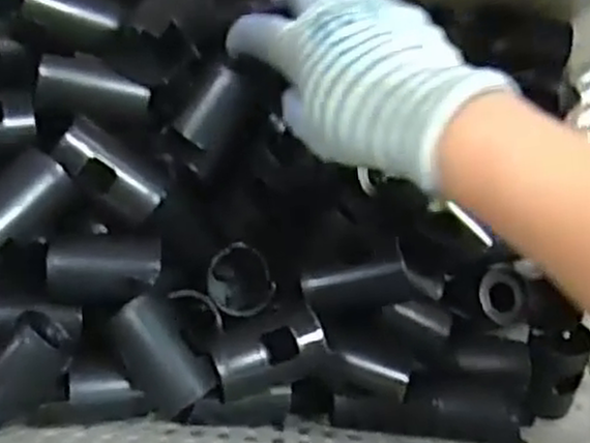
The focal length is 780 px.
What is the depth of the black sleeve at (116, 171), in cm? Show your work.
Opposite edges: (62, 133), (157, 209)
Real size ≈ 7.2 cm
Apparent size = √((157 - 62)² + (209 - 133)²) = 122 px
Depth = focal length · real size / apparent size = 780 · 7.2 / 122 = 46.0 cm
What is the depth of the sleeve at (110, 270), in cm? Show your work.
Opposite edges: (45, 270), (161, 270)
Real size ≈ 7.0 cm
Apparent size = 161 - 45 = 116 px
Depth = focal length · real size / apparent size = 780 · 7.0 / 116 = 47.1 cm
